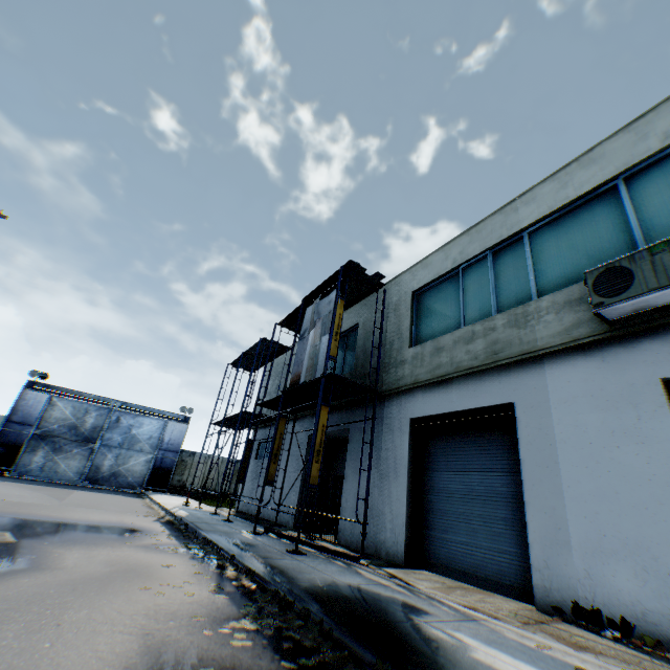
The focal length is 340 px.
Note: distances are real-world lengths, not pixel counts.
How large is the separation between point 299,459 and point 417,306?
9168 mm

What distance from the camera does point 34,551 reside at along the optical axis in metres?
5.79

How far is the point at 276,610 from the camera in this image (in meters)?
4.64

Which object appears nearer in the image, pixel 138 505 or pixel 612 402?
pixel 612 402

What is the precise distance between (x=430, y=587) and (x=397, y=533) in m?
2.93

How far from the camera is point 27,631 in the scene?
313cm

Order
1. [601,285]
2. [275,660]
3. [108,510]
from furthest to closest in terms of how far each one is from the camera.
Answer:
[108,510]
[601,285]
[275,660]

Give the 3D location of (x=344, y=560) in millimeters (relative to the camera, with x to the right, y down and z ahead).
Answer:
(247, 5608, 8328)

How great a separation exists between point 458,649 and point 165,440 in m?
29.0

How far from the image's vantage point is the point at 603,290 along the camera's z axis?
20.7 feet

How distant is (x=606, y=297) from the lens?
6219 mm

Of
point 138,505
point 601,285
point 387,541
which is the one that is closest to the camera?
point 601,285

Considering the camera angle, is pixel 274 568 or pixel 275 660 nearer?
pixel 275 660

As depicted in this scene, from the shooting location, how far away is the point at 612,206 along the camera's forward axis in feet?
25.1

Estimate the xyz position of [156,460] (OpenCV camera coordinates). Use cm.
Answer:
(-1438, 1008, 2698)

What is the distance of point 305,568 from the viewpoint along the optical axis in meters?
6.66

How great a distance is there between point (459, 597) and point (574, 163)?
34.0 feet

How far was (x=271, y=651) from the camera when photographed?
3480mm

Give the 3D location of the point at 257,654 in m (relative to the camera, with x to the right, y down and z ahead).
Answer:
(-0.78, 3.21, 3.37)

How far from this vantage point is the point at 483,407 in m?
8.74

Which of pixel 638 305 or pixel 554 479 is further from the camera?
pixel 554 479

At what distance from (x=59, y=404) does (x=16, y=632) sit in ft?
92.2

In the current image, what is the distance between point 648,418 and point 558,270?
3877mm
